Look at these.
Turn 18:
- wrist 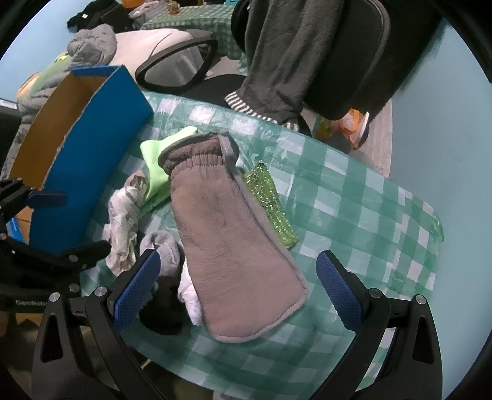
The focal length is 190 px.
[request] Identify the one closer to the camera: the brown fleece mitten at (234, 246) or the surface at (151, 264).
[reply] The surface at (151, 264) is the nearer one.
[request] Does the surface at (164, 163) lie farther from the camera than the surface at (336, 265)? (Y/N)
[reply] Y
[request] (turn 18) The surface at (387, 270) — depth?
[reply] The surface at (387, 270) sits about 19.1 centimetres away.
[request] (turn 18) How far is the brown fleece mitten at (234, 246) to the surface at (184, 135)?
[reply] About 17.7 centimetres apart.
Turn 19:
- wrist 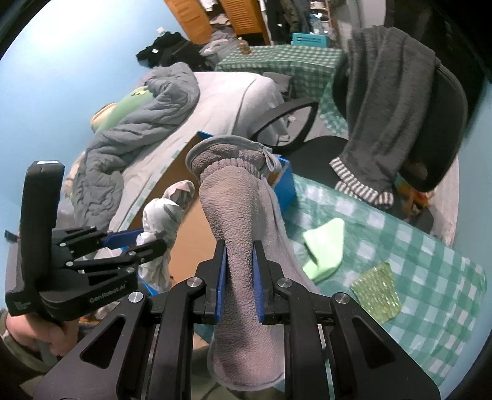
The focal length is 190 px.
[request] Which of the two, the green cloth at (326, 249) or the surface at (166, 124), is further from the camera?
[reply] The surface at (166, 124) is more distant.
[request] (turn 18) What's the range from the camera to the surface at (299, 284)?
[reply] It's roughly 17.1 centimetres from the lens.
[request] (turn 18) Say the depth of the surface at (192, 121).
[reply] Its depth is about 26.1 centimetres.
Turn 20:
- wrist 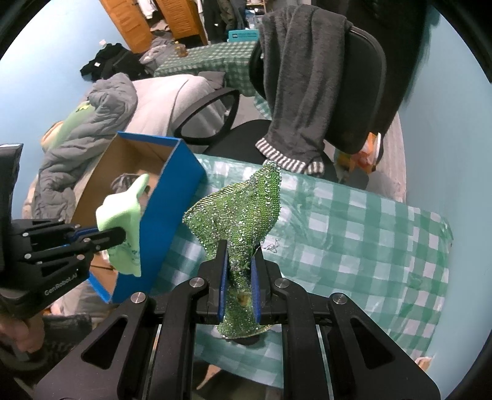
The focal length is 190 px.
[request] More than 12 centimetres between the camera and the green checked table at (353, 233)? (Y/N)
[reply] Y
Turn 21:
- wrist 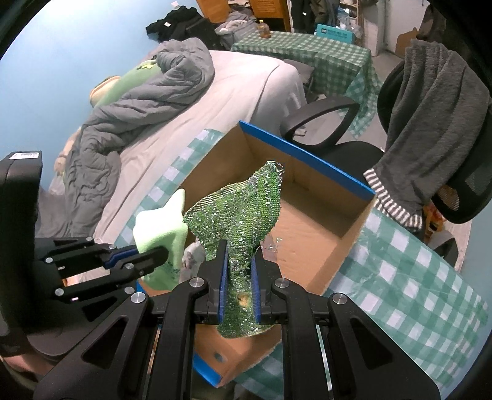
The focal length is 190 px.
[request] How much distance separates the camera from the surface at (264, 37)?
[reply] The depth is 124.3 centimetres.
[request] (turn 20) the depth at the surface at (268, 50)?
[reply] Depth: 42.8 centimetres.
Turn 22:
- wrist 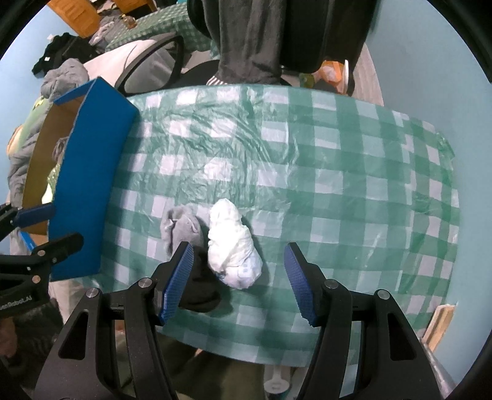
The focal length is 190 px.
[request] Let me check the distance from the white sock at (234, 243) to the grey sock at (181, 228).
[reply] Close to 5.6 centimetres.
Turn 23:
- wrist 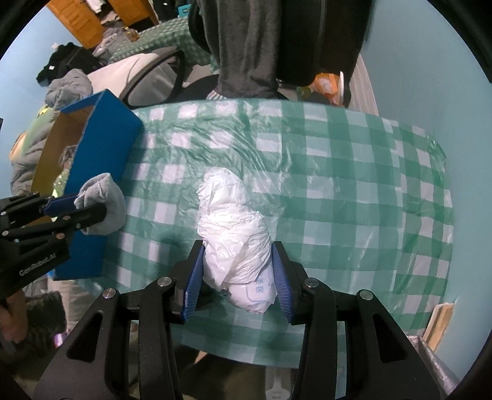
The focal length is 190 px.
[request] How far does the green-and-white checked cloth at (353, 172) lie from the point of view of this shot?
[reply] The camera is 21.9 centimetres from the green-and-white checked cloth at (353, 172).
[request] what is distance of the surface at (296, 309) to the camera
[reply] Somewhere near 6.2 centimetres.
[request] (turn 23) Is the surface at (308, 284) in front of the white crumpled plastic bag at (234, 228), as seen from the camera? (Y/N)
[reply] Y
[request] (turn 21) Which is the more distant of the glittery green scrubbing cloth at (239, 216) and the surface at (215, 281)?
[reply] The glittery green scrubbing cloth at (239, 216), I'd say.
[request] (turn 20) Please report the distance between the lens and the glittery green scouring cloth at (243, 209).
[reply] Somewhere near 11.7 centimetres.
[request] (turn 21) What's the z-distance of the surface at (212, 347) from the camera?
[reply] 21.9 centimetres.
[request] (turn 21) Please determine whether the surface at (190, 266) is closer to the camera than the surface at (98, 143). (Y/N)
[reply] Y
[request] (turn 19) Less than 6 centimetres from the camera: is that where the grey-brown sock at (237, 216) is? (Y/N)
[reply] N
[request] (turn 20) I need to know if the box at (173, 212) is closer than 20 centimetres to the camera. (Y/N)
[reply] N
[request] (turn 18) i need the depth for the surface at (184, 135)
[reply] 25.3 centimetres, roughly.
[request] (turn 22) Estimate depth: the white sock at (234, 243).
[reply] 17.7 centimetres, roughly.
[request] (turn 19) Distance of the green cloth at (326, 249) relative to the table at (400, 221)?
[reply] ~16.6 centimetres
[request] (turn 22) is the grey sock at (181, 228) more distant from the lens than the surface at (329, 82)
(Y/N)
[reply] N
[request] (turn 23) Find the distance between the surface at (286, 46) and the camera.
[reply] I'd estimate 34.7 centimetres.
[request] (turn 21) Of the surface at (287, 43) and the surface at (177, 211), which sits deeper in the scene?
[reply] The surface at (287, 43) is further.
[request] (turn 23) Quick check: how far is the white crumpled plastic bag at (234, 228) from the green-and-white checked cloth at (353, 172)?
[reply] ~20.3 centimetres
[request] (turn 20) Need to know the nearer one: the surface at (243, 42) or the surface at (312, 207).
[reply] I'd say the surface at (312, 207).
